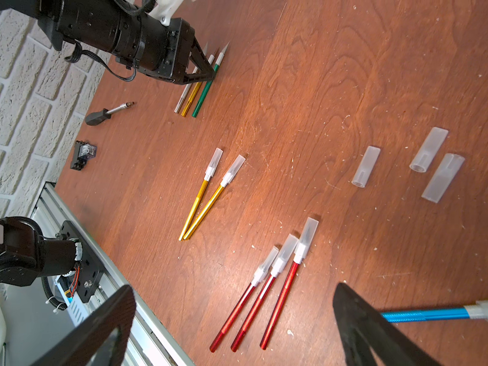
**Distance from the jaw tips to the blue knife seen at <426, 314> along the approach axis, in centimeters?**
4.1 cm

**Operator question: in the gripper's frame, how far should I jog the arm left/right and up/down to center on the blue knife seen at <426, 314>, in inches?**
6.1 in right / 3.0 in down

